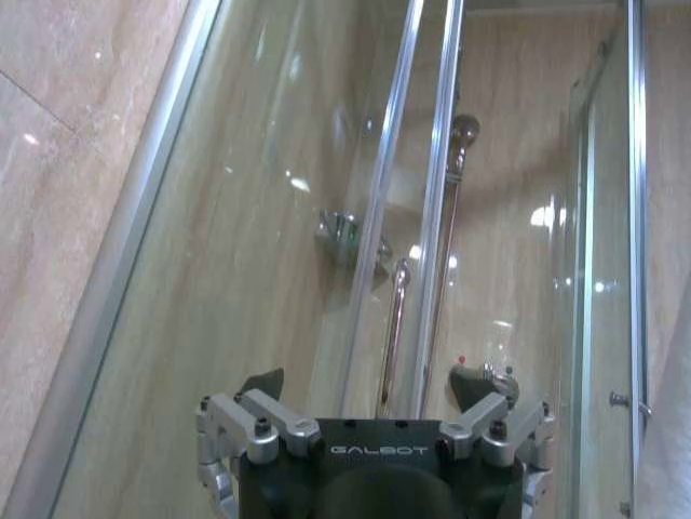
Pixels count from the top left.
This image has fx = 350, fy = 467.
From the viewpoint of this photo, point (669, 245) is 1.012 m away.
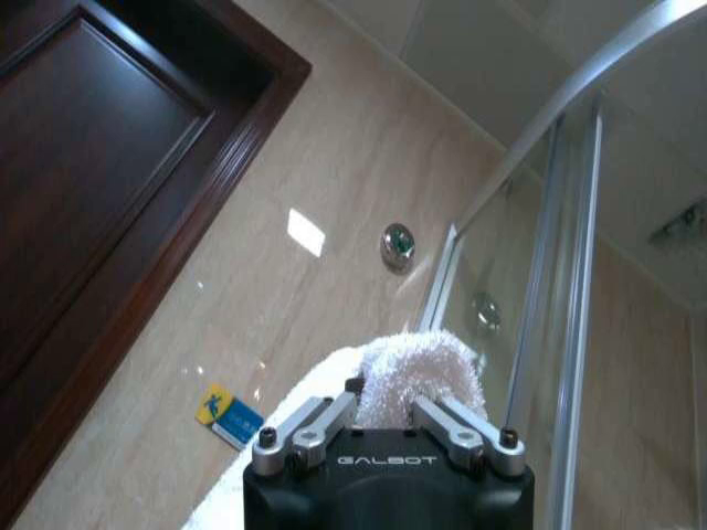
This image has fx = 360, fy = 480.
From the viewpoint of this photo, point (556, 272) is 0.474 m away.
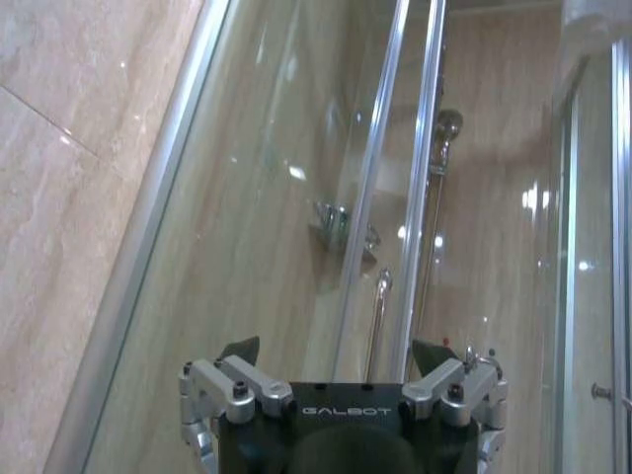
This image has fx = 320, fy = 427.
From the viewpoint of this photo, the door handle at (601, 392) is 0.600 m away.
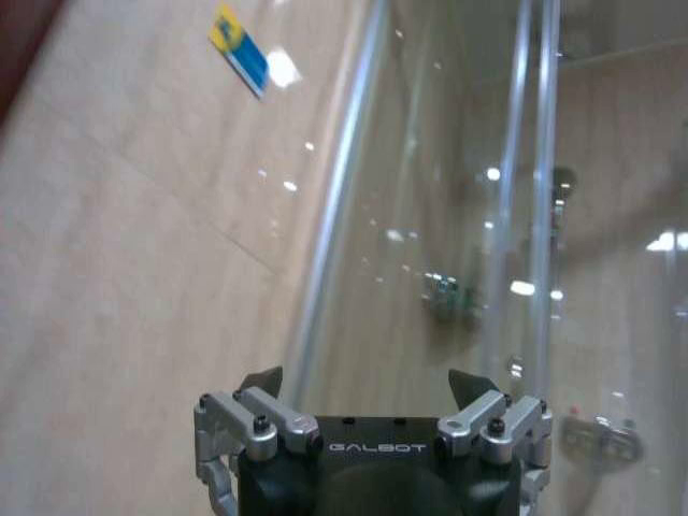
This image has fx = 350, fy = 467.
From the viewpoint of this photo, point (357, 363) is 0.865 m away.
